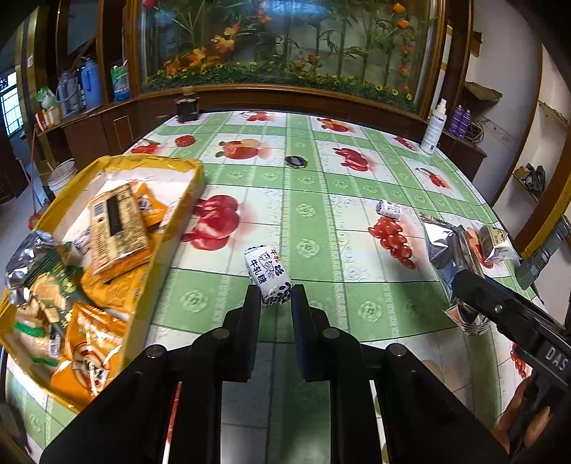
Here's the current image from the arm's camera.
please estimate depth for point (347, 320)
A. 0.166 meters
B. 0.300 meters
A. 0.166 meters
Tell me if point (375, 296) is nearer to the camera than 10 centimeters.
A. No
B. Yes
A. No
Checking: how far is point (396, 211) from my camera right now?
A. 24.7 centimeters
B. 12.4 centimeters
A. 24.7 centimeters
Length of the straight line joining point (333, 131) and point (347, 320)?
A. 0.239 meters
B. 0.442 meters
B. 0.442 meters
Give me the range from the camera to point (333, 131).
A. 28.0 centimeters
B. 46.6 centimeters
B. 46.6 centimeters
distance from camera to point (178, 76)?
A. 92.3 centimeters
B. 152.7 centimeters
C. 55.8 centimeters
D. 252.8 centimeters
A. 92.3 centimeters
